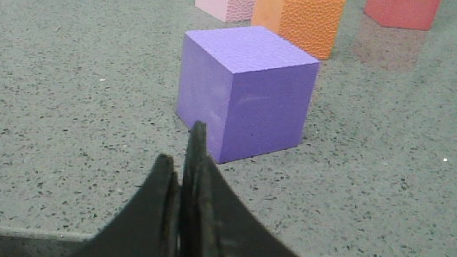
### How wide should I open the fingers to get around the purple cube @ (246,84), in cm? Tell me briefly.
It's about 8.1 cm across.

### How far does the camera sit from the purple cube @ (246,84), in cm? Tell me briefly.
It's 22.3 cm away.

